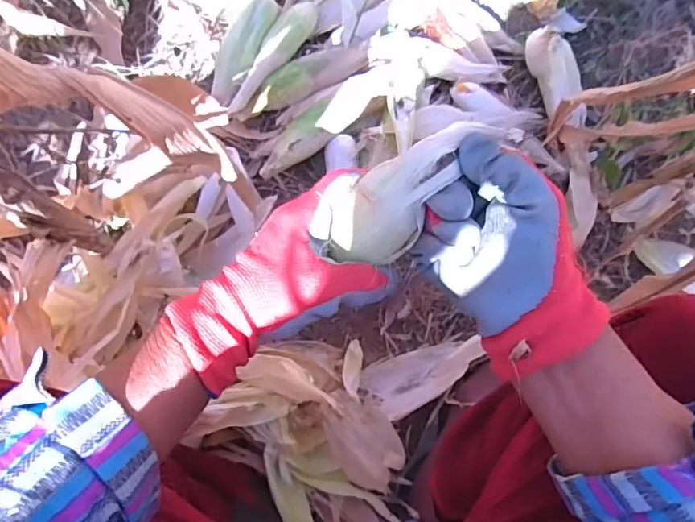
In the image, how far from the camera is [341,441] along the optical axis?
0.571 metres

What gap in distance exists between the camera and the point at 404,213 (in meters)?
0.285

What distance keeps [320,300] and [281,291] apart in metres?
0.023

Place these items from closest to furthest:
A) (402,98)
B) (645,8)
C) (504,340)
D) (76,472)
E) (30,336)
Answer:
(76,472)
(504,340)
(30,336)
(402,98)
(645,8)

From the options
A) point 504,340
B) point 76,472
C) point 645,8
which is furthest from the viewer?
point 645,8

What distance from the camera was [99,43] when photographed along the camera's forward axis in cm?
82.8

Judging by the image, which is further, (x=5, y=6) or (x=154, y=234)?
(x=5, y=6)

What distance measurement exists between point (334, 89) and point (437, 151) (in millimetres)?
482

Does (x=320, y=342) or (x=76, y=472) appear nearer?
(x=76, y=472)

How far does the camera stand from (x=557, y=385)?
283 mm

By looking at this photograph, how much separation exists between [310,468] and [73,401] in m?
0.413

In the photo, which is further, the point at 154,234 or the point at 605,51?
the point at 605,51

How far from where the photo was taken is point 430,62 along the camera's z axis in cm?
76.7

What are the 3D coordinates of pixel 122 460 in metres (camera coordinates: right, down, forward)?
(-0.112, 0.100, 0.253)

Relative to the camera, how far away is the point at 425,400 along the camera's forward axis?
2.173ft

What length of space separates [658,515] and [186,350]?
26.4 centimetres

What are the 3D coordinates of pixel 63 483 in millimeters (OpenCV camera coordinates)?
(-134, 105, 239)

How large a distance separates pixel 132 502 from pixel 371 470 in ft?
1.251

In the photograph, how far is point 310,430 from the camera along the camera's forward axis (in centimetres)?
61.0

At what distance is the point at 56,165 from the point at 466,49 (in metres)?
0.661

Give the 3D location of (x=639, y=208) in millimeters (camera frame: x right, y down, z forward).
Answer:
(409, -74, 708)

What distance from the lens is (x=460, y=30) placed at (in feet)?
2.657

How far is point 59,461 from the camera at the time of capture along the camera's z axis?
0.241 meters
